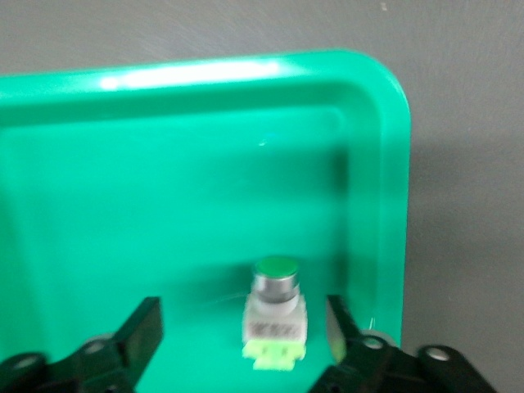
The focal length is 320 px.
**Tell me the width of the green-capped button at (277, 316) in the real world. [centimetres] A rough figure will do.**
4

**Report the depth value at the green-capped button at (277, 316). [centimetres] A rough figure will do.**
19

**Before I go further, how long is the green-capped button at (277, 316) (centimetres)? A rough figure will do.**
7

